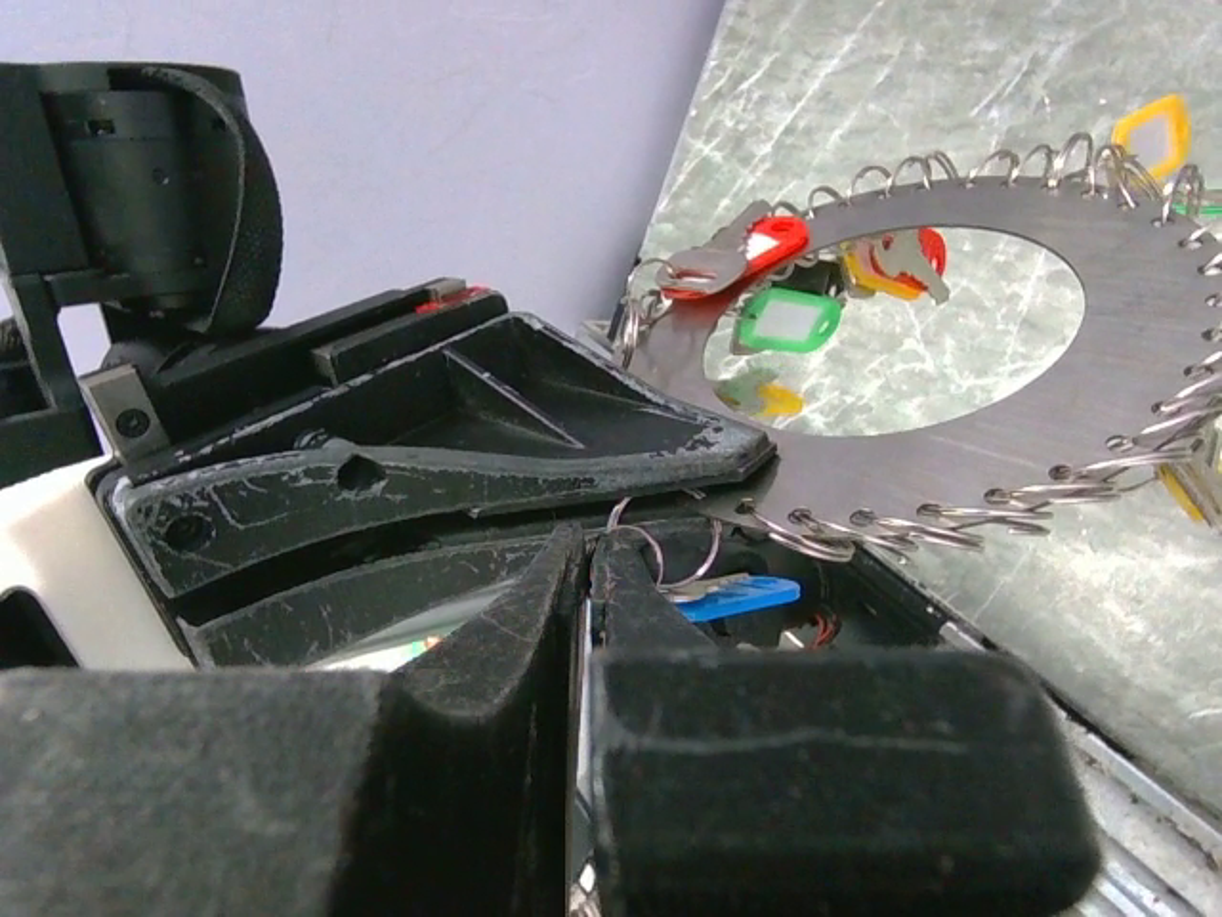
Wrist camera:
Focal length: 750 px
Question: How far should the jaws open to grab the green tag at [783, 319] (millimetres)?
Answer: 17

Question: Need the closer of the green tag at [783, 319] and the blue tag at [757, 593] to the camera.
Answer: blue tag

